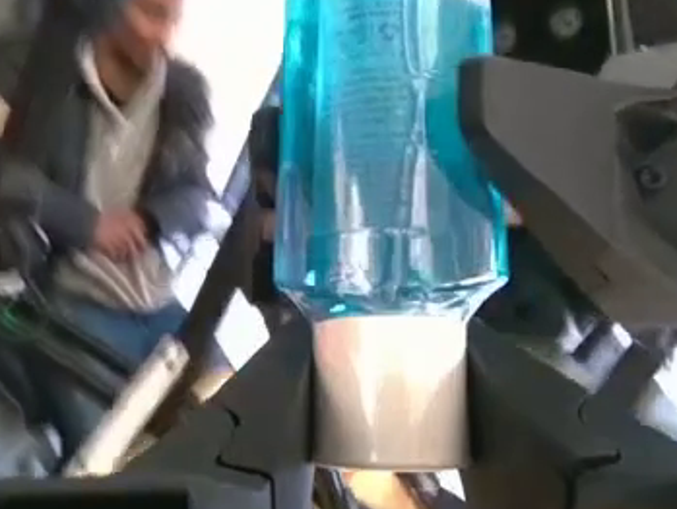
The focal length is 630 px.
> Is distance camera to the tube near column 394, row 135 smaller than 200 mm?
Yes.
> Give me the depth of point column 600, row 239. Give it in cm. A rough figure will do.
10 cm.
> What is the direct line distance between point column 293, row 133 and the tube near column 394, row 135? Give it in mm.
16 mm.
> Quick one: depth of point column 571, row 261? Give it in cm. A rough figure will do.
11 cm.
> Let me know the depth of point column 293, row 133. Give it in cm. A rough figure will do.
10 cm.
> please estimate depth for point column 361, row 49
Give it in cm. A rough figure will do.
9 cm.
